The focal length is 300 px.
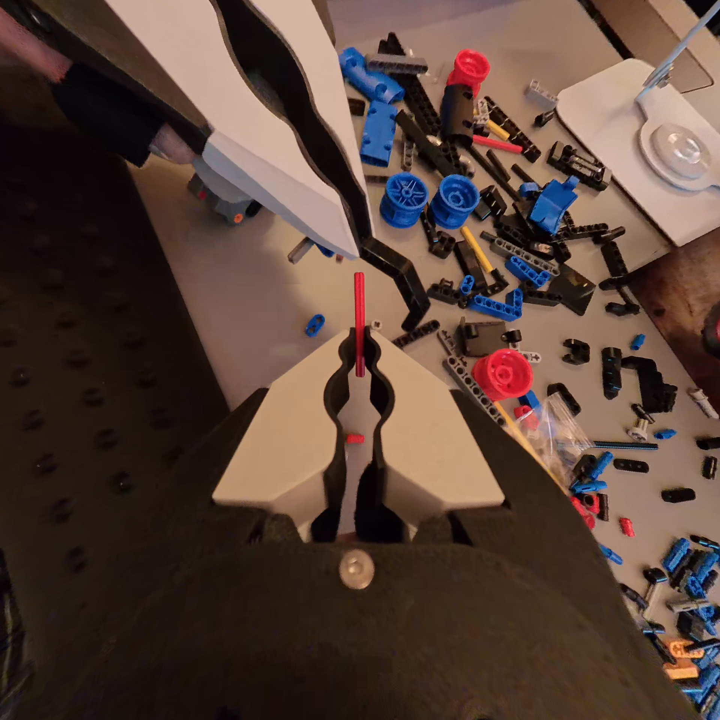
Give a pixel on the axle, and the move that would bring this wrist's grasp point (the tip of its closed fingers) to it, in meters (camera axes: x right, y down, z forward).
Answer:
(359, 311), offset (-0.001, -0.007, -0.016)

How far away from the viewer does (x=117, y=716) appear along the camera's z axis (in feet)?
0.118

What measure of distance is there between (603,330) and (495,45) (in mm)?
298

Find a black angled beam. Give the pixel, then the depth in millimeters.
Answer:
[405, 280], 131 millimeters

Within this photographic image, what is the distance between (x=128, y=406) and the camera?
14.4 cm

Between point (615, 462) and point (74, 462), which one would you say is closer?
point (74, 462)

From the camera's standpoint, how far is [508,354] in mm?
192

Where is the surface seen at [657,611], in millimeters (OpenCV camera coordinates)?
(180, 152, 183)

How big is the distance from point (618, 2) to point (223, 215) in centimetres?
54.1

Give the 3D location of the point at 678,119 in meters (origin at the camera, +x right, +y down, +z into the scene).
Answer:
(0.323, -0.245, 0.307)

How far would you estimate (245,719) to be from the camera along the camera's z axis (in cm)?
3.6

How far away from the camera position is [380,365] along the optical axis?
0.106 metres

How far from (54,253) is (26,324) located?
3.9 cm

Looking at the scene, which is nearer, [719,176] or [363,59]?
[363,59]

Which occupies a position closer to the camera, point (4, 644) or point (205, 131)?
point (205, 131)

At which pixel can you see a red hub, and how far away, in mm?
(502, 374), 195 mm

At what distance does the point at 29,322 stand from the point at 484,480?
0.207 m

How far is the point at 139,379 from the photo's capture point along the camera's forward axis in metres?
0.148

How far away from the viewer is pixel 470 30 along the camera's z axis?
11.58 inches

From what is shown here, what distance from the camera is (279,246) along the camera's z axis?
0.201m

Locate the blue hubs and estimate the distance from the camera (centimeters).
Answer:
[405,201], 20.8 centimeters
